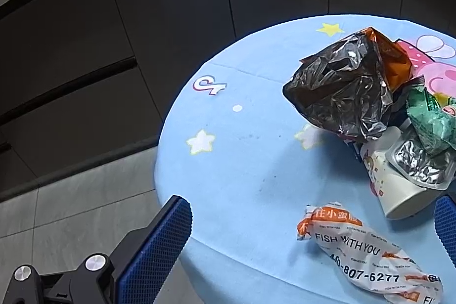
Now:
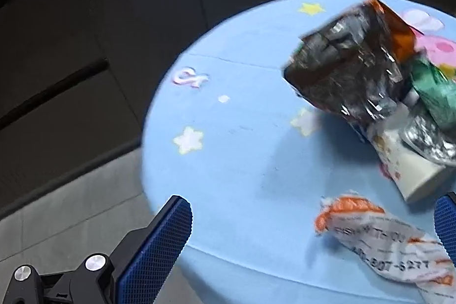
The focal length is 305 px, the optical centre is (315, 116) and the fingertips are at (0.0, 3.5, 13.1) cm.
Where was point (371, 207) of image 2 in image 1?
[349, 219]
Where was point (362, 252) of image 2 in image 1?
[338, 259]
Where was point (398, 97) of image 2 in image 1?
[390, 121]
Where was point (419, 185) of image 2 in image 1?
[399, 204]
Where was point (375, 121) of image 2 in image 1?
[367, 141]
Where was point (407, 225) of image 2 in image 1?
[383, 239]
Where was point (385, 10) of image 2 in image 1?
[379, 39]
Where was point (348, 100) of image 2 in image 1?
[345, 119]
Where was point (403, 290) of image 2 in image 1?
[373, 300]
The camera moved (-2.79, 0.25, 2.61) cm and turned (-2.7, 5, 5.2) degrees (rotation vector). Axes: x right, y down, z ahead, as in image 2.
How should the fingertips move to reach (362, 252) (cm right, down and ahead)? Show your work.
Same point in image 1: (338, 259)
Lens distortion: noticeable, but triangulation still works here
With the camera's turn undone = (338, 259) rotated by (2.7, -5, -5.2) degrees = (323, 240)
Disparity in x = 323 − 362 = -39 px
Pixels from centre = 323 − 315 = 8 px
Depth = (focal length × move right − pixels from centre × move ahead) ÷ disparity = (305 × (-2.79) − 8 × 2.61) ÷ (-39) = (-850.95 − 20.88) ÷ (-39) = -871.83 ÷ (-39) = 22.4 cm
Right of the camera ≈ 3.7 cm
Down from the camera ≈ 10.9 cm
From the fingertips = (right, down, depth) − fingertips = (3.7, 10.9, 22.4) − (0.0, 3.5, 13.1) = (3.7, 7.4, 9.3) cm
Would the fingertips close on that exact spot? no
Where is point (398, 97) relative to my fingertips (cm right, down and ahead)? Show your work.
Same point in image 1: (390, 121)
Lens distortion: small
With the camera's turn undone = (390, 121) rotated by (2.7, -5, -5.2) degrees = (362, 101)
Disparity in x = 362 − 398 = -36 px
Pixels from centre = 362 − 315 = 47 px
Depth = (focal length × move right − pixels from centre × move ahead) ÷ disparity = (305 × (-2.79) − 47 × 2.61) ÷ (-36) = (-850.95 − 122.67) ÷ (-36) = -973.62 ÷ (-36) = 27.0 cm
Right of the camera = (x − centre x) × depth ÷ focal length = (398 − 315) × 27.0 ÷ 305 = 7.3 cm
Down from the camera = (y − centre y) × depth ÷ focal length = (97 − 116) × 27.0 ÷ 305 = -1.7 cm
From the fingertips = (right, down, depth) − fingertips = (7.3, -1.7, 27.0) − (0.0, 3.5, 13.1) = (7.3, -5.2, 13.9) cm
Would the fingertips close on that exact spot? no
